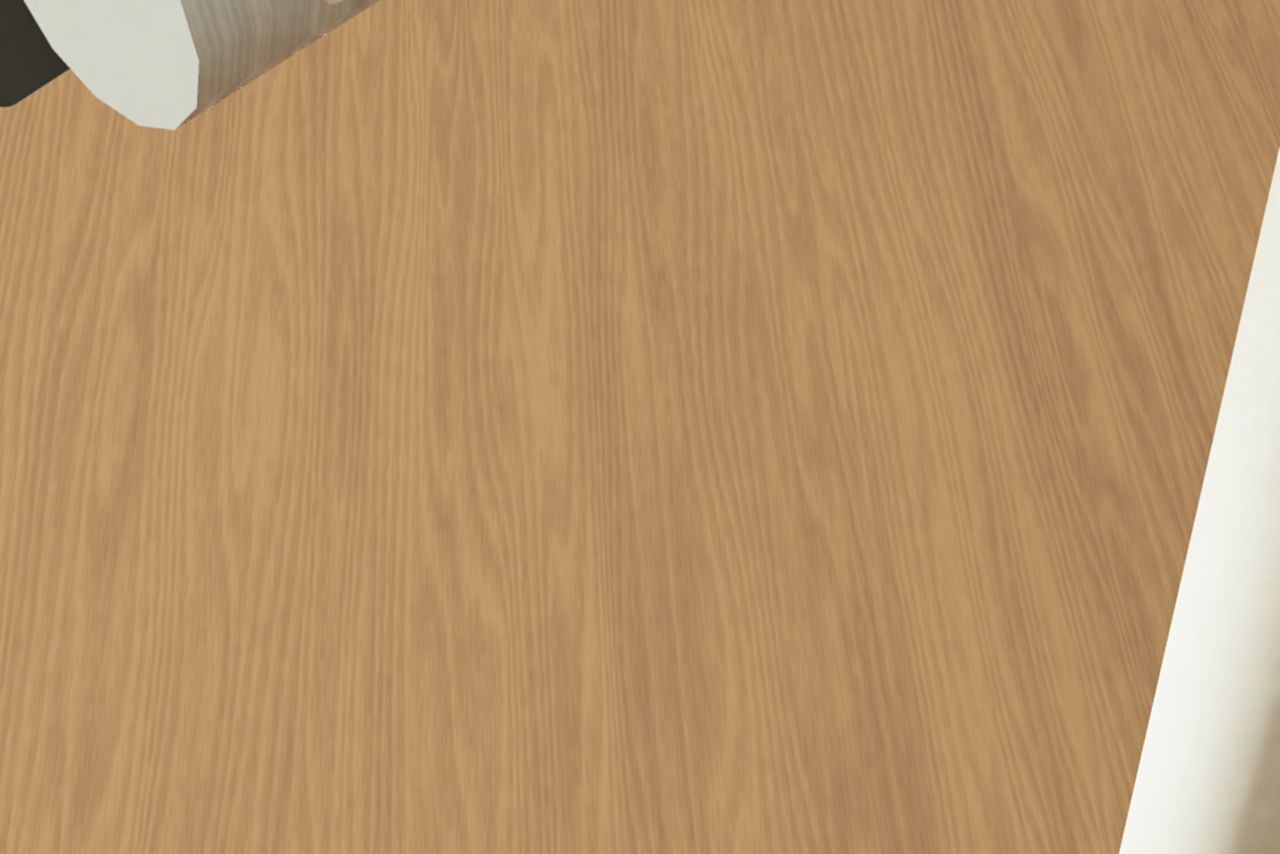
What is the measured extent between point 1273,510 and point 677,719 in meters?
0.389

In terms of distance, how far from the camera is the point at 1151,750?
0.547 metres

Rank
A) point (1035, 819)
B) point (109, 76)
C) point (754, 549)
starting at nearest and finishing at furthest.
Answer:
1. point (109, 76)
2. point (1035, 819)
3. point (754, 549)

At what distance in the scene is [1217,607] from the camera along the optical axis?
1.619ft

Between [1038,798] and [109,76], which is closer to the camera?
[109,76]

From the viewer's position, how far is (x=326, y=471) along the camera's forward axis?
90.1cm

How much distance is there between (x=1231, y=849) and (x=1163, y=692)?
45mm

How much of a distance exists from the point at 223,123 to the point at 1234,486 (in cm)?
67.1

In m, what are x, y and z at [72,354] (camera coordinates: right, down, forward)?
(-0.236, -0.030, 0.942)

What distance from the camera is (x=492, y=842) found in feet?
2.583

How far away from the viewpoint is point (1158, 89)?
107.2 centimetres

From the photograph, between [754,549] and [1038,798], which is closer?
[1038,798]

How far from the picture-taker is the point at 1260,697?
0.503m

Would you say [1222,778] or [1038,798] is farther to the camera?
[1038,798]

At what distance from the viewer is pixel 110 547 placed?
0.873m

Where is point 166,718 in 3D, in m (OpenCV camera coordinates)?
(-0.171, 0.105, 0.820)

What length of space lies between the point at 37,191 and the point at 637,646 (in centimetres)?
36.5

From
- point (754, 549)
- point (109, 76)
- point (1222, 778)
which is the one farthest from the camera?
point (754, 549)

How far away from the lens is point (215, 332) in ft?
3.124

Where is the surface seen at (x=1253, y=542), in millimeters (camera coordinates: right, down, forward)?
(128, 24, 474)

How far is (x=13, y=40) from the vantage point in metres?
0.535

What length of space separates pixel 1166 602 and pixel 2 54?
1.659 ft

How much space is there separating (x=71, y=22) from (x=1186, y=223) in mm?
693
